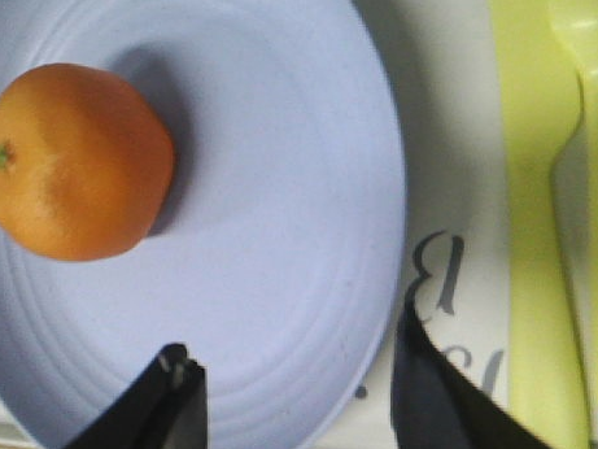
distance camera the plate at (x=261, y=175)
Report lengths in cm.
About 24.1 cm.
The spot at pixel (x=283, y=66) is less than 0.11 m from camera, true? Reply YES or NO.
NO
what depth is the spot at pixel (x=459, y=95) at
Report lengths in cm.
The depth is 20.5 cm.
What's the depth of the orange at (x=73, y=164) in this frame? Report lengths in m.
Approximately 0.206 m.
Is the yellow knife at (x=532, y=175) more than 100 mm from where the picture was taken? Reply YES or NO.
YES
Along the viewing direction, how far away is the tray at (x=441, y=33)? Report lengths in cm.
Depth: 20.6 cm.
